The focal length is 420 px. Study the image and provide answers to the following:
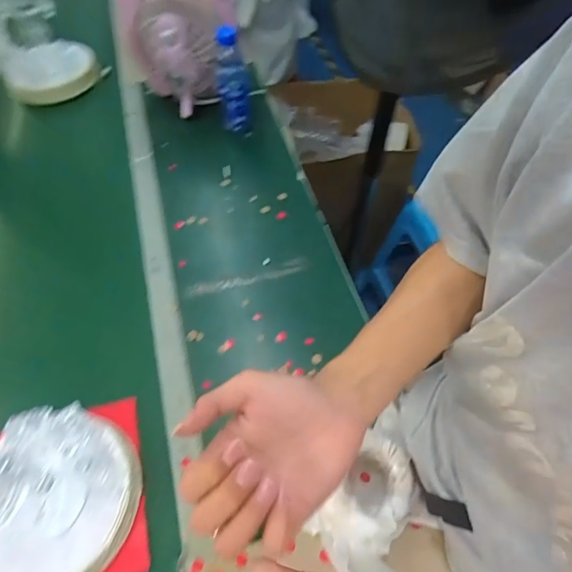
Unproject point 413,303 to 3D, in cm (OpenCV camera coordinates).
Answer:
(10.5, 1.4, 35.0)

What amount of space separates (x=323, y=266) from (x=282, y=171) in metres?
0.28

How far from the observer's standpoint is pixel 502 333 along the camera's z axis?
27.5 cm

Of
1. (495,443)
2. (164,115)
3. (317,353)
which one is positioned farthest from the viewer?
(164,115)

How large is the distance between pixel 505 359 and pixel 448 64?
54.5 centimetres

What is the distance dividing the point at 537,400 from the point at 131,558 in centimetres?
51.5

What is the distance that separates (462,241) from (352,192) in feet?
2.94

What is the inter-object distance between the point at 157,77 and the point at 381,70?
612 millimetres

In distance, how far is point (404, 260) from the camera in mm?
1423

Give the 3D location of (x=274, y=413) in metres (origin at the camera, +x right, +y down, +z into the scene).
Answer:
(-0.007, 0.084, 0.280)

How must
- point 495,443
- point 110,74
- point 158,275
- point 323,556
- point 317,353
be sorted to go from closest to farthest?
point 495,443, point 323,556, point 317,353, point 158,275, point 110,74

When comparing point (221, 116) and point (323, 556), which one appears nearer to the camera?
point (323, 556)

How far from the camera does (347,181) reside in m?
1.21

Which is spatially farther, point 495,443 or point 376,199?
point 376,199

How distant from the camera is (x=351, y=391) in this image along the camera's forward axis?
0.974 ft

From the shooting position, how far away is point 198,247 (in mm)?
805

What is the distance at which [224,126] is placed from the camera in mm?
987

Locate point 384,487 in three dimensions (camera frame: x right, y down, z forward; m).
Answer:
(0.129, 0.265, 0.557)

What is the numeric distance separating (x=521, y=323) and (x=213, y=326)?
1.681 feet

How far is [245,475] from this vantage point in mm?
240

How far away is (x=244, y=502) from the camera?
9.21 inches

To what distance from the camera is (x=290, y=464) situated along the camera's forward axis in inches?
10.65

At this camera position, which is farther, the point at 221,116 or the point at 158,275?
the point at 221,116
